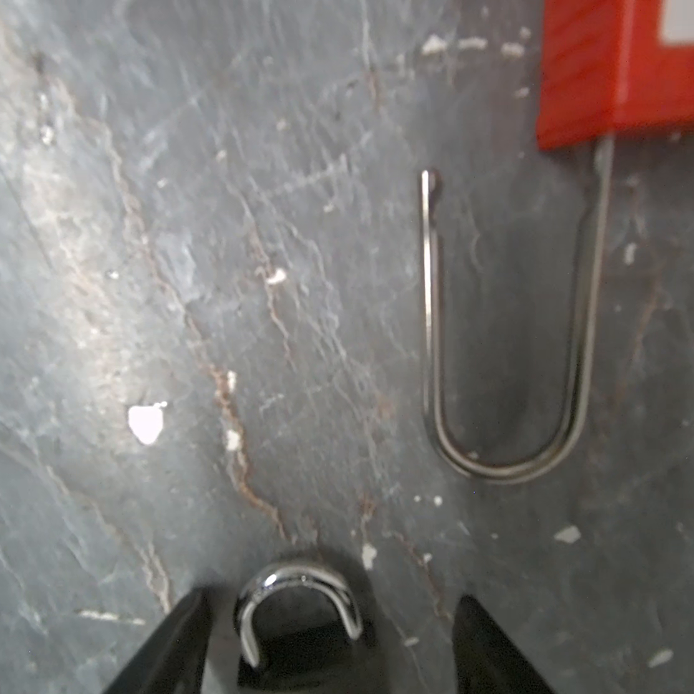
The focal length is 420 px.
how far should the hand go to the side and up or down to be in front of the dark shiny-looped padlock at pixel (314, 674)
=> The offset is 2 mm to the left and 9 mm down.
